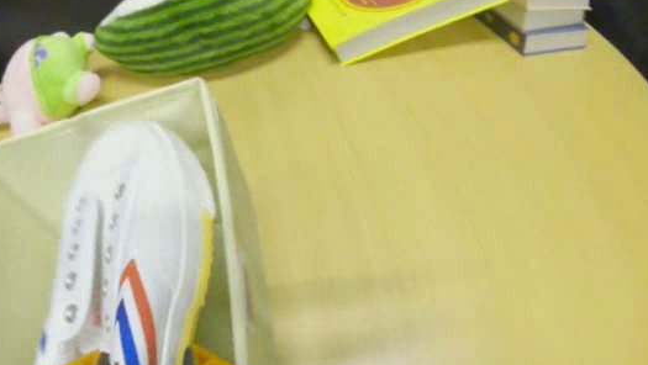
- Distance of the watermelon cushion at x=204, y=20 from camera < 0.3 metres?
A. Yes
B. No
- B.
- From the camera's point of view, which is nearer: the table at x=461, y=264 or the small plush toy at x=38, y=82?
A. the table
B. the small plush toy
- A.
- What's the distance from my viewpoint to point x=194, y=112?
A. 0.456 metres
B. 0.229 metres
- B.
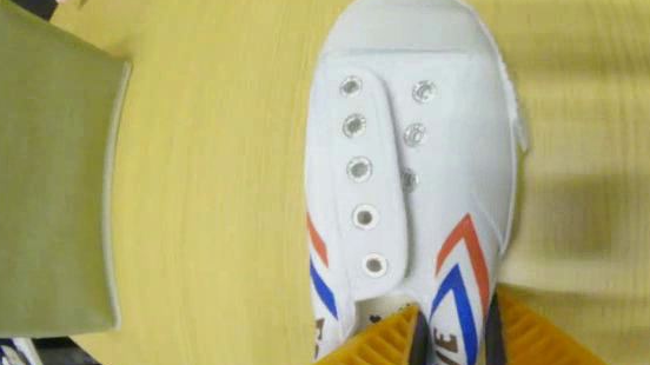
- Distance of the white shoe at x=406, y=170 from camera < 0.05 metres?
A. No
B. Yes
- A.
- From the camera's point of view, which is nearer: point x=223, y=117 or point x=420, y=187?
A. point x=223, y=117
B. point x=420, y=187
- B.
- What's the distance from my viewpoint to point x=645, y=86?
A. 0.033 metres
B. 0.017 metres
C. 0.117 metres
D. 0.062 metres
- C.
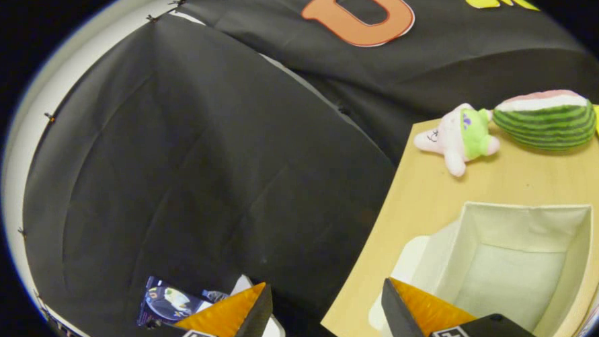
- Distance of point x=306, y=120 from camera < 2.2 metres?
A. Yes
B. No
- A.
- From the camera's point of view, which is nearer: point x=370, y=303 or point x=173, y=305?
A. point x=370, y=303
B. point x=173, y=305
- A.
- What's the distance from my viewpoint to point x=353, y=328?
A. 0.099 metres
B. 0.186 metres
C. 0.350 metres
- C.
